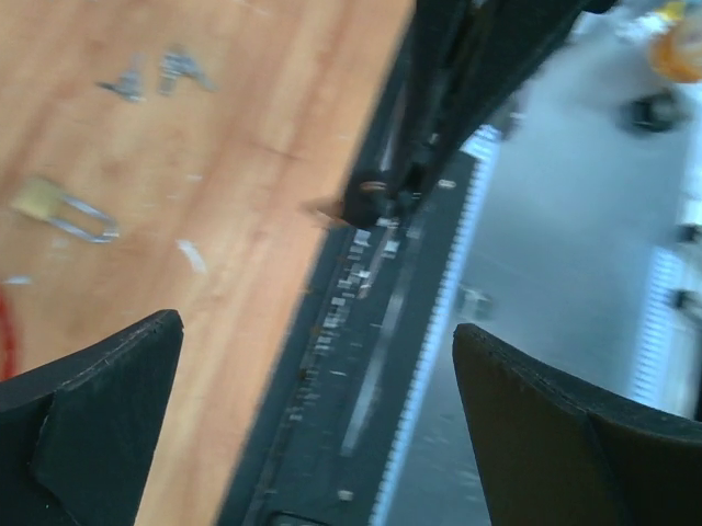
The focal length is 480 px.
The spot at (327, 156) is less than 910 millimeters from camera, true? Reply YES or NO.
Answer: YES
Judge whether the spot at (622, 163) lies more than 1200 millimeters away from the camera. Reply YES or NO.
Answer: NO
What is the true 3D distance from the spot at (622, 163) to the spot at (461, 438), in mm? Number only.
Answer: 476
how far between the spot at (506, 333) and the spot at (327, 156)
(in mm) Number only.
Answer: 300
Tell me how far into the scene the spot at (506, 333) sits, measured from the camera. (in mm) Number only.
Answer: 581
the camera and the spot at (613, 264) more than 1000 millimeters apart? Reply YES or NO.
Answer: NO
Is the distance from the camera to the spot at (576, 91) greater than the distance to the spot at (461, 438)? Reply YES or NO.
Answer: YES
